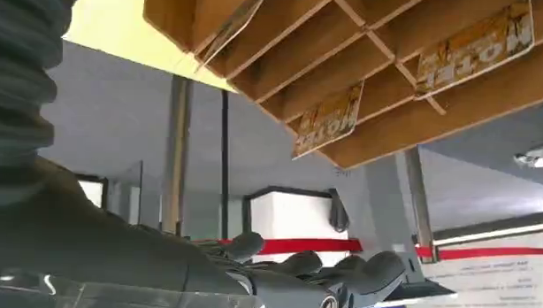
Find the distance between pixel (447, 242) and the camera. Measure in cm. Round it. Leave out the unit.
715
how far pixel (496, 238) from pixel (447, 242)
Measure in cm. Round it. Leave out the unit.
90
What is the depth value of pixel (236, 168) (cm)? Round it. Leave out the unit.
302
